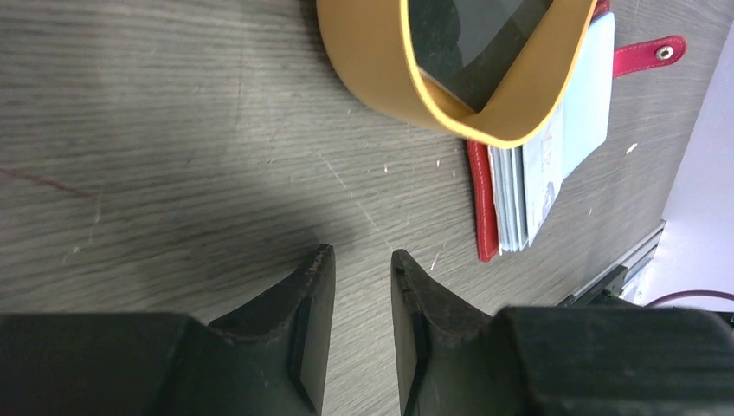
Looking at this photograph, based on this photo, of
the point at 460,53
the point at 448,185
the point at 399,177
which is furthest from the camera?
the point at 448,185

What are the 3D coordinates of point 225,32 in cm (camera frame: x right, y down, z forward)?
(-3.9, -4.9, 10.2)

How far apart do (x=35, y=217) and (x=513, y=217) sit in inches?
8.08

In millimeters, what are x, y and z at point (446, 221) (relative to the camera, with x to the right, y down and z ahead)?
(42, 6, 200)

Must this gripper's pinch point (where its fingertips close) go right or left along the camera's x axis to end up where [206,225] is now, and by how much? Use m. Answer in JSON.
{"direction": "left", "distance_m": 0.047}

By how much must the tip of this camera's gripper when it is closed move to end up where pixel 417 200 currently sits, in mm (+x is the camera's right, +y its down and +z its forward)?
(27, -23, 30)

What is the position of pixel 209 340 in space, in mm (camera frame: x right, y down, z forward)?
(-17, 14, 40)

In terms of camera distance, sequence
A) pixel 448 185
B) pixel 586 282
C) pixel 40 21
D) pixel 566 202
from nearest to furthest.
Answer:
pixel 40 21, pixel 448 185, pixel 566 202, pixel 586 282

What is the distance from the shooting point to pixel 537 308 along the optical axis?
0.035 m

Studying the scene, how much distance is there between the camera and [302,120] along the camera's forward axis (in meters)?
0.126

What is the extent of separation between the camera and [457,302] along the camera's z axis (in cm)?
8.9

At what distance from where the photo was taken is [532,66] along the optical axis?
155 millimetres

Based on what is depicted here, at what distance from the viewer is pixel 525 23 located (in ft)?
0.505

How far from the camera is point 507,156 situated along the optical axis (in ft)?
0.618

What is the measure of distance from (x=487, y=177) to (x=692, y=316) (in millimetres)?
168

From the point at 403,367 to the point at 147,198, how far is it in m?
0.082

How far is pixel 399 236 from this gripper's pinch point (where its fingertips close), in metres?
0.034

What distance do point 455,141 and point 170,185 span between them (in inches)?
5.12

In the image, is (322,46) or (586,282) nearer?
(322,46)

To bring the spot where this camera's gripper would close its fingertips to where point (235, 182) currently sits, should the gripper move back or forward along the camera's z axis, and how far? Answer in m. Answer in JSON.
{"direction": "back", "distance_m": 0.032}

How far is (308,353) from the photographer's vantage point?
0.081m

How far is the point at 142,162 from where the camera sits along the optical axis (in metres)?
0.099

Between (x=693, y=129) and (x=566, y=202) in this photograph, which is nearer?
(x=566, y=202)

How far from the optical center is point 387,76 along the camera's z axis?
100 mm

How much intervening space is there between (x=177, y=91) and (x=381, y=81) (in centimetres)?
5.5

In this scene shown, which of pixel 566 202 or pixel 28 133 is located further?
pixel 566 202

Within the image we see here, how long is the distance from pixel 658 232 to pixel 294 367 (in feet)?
2.459
